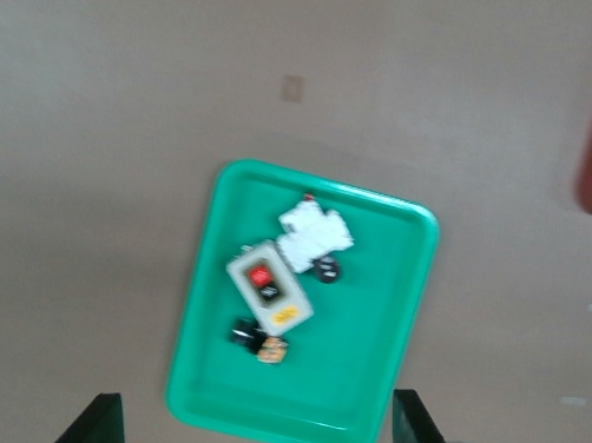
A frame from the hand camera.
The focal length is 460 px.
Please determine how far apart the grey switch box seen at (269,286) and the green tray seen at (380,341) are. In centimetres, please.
About 17 centimetres
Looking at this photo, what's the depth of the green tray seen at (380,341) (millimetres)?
About 569 millimetres
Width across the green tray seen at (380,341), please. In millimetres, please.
About 268 millimetres
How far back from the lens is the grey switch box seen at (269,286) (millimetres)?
About 509 millimetres
